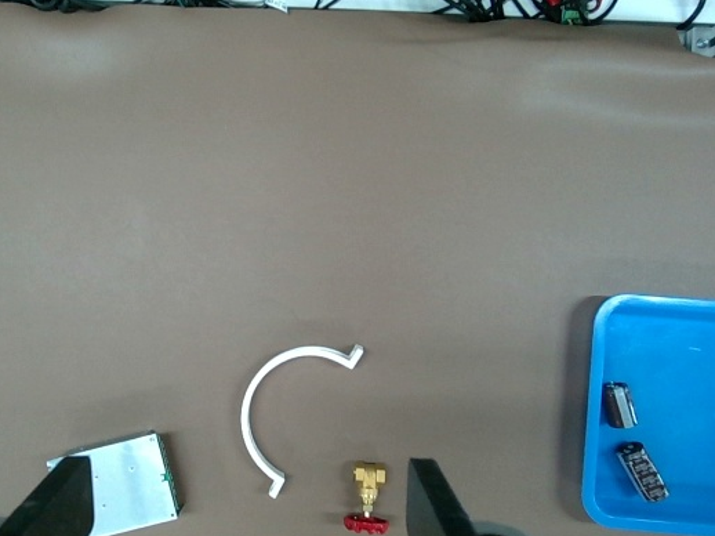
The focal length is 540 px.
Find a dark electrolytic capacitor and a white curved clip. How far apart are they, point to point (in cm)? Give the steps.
Dark electrolytic capacitor: pixel (617, 397), depth ≈ 59.2 cm
White curved clip: pixel (308, 351), depth ≈ 61.5 cm
Offset in the image plane ≈ 34.8 cm
Depth offset = 61.5 − 59.2 = 2.3 cm
Straight-line distance = √(offset in the image plane² + depth offset²) = √(34.8² + 2.3²) = 34.9 cm
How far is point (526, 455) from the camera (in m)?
0.63
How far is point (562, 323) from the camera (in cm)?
62.9
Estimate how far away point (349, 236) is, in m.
0.64
